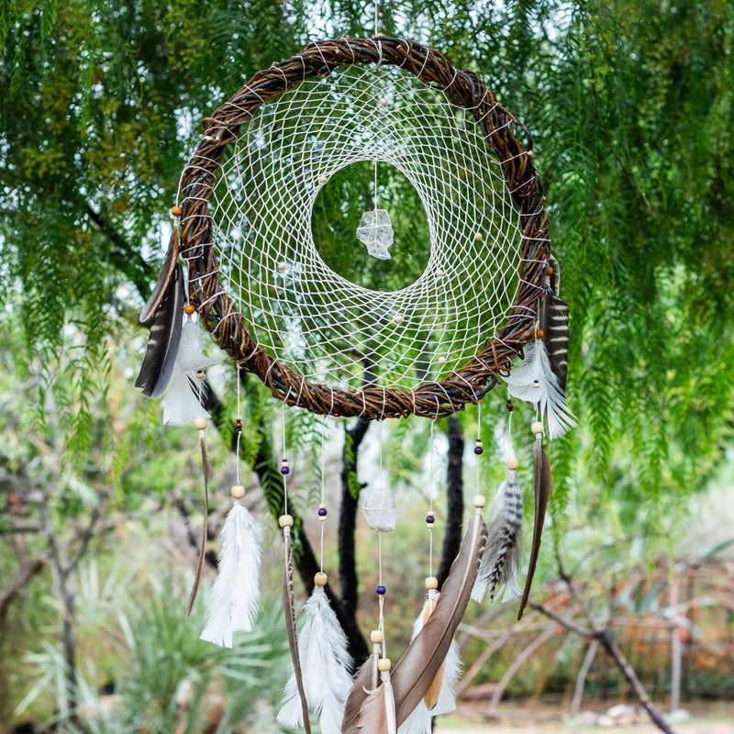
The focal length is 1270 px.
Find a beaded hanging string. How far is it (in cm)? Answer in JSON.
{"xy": [234, 561], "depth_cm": 105.7}
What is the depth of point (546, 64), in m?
1.289
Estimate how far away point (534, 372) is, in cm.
109.7
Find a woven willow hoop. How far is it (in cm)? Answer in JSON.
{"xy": [235, 322], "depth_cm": 101.6}
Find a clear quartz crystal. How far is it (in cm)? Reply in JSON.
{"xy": [376, 233], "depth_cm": 122.0}
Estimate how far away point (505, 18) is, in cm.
126.9
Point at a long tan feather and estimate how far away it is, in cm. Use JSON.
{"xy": [438, 625], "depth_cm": 105.3}
